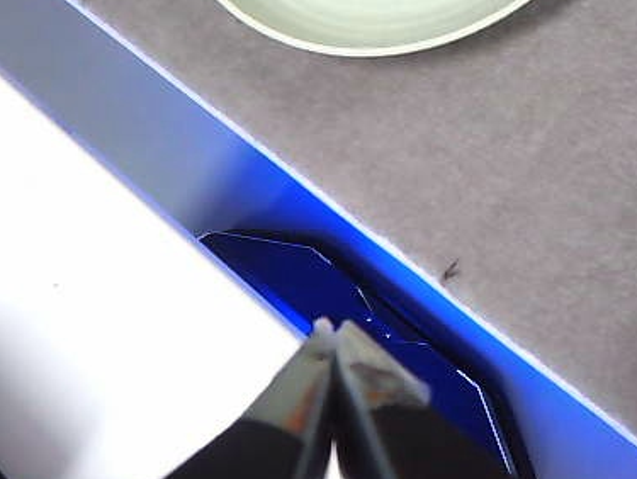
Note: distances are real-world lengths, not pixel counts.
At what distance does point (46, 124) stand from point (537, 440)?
2.875 feet

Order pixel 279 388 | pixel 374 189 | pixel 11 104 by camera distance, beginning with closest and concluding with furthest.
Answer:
pixel 279 388 → pixel 374 189 → pixel 11 104

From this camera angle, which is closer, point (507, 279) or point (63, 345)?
point (507, 279)

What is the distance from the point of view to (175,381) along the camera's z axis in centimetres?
33.7

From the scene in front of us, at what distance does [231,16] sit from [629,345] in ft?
0.728

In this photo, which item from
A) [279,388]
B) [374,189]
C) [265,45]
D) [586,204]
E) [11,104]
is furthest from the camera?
[11,104]

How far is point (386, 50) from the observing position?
31.0 centimetres

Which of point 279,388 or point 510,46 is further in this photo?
point 510,46

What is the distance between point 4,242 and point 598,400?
0.895 ft

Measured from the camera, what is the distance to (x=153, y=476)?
0.336m

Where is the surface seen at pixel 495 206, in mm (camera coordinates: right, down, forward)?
(71, -13, 306)

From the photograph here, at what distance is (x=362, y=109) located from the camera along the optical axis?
12.91 inches

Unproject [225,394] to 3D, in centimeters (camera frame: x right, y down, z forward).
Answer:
(-4.0, 6.6, 33.0)

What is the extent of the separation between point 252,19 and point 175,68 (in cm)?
5.0

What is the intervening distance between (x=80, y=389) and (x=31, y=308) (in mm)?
46

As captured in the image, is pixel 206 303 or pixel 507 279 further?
pixel 206 303

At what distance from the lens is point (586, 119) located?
11.83 inches

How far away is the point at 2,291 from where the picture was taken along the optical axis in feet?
1.201

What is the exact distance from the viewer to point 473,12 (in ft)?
1.013

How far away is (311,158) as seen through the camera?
13.04 inches

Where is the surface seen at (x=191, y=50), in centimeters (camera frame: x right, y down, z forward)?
(-5.9, -8.9, 35.5)

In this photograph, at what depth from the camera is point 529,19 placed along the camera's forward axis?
31.2cm

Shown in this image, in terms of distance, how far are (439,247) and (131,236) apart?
14.0 centimetres
